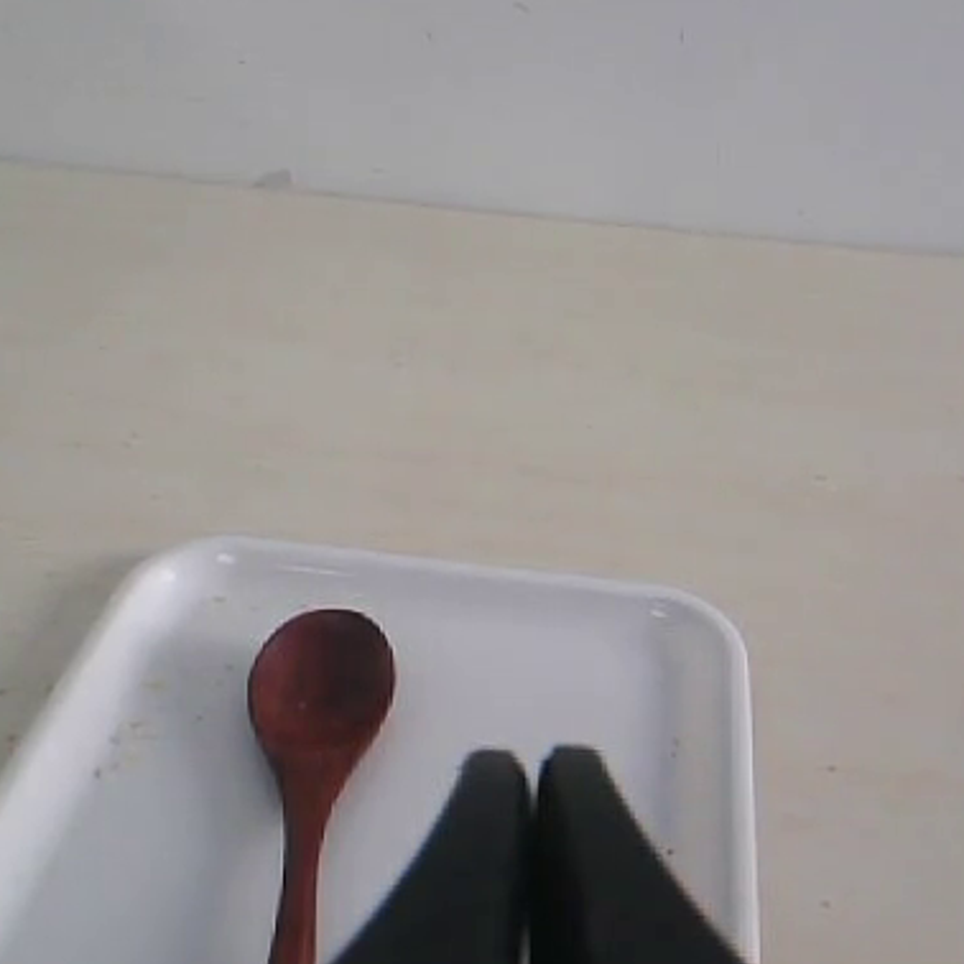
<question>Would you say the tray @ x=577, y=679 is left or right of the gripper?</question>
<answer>Looks like right.</answer>
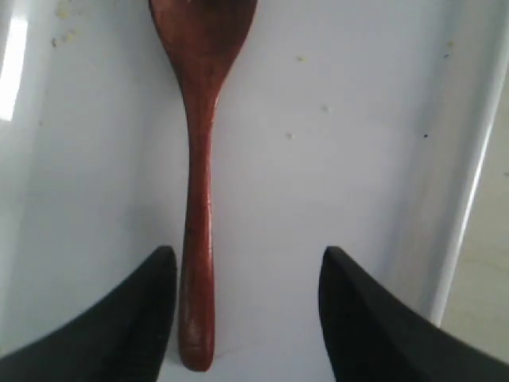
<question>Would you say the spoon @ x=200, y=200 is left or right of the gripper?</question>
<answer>Looks like left.</answer>
